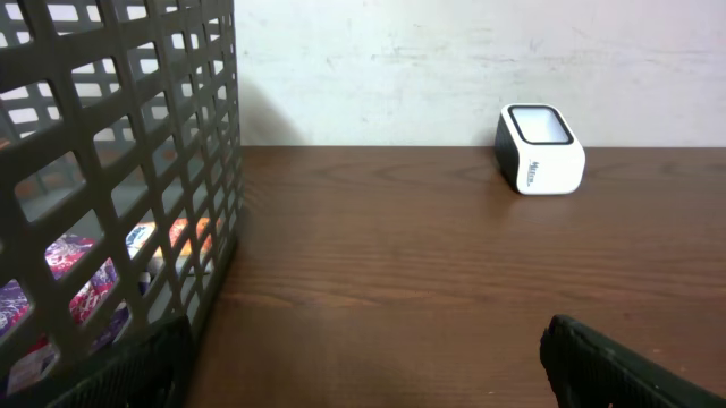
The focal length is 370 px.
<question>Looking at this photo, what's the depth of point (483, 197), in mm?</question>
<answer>I'd say 480 millimeters.</answer>
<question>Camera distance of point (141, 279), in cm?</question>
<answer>18.0 centimeters, roughly.</answer>
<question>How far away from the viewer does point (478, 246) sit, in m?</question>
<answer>It's roughly 0.394 meters from the lens.</answer>
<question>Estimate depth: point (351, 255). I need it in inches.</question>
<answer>Close to 14.9 inches.</answer>
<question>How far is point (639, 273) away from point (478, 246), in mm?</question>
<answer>Estimated: 155 millimeters.</answer>
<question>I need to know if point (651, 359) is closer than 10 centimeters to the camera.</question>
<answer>No.</answer>
